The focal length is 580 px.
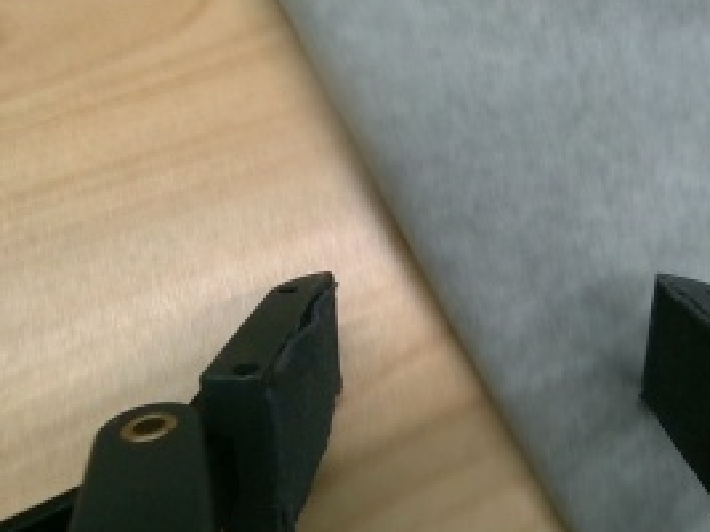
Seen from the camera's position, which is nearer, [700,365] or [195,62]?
[700,365]

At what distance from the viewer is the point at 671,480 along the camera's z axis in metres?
0.084

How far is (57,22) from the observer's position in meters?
0.135

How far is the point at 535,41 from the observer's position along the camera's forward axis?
134mm

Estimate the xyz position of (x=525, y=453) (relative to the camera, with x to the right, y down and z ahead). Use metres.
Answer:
(0.032, 0.035, 0.104)

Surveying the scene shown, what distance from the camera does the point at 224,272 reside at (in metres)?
0.116

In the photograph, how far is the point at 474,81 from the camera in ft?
0.423

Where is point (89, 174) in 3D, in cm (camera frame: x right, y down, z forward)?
(-5.2, -1.8, 12.2)

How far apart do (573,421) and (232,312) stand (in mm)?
65

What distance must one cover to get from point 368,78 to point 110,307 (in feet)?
0.231

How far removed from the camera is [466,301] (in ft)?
0.363

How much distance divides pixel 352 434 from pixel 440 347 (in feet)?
0.077

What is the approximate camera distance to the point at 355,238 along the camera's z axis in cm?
11.9

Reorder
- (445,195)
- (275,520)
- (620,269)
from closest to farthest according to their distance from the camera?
(275,520), (620,269), (445,195)

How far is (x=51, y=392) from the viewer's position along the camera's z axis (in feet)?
0.352

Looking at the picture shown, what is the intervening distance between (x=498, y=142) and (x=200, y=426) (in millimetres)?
79

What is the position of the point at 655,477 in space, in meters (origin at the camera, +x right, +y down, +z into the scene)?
(0.047, 0.033, 0.084)

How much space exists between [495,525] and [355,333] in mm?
44

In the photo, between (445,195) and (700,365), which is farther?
(445,195)

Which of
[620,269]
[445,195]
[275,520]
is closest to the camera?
[275,520]

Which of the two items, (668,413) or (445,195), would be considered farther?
(445,195)

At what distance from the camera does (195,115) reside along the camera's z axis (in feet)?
0.421

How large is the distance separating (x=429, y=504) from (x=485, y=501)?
1.0 centimetres
